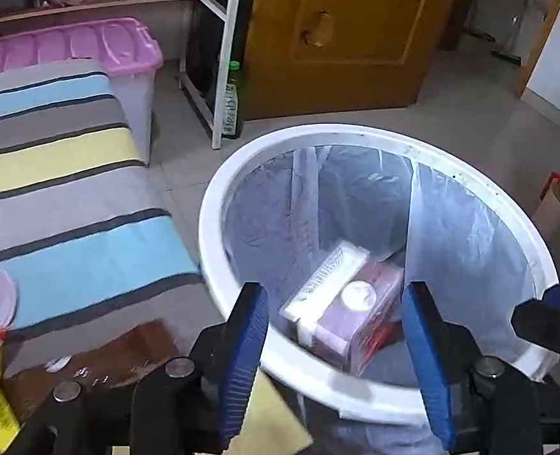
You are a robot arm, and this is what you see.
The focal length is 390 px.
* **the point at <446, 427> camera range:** 6.5 centimetres
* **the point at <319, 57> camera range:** 120.7 centimetres
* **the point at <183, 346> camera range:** 17.1 centimetres
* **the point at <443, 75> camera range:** 204.8 centimetres
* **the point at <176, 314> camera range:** 18.2 centimetres
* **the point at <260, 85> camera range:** 118.9 centimetres
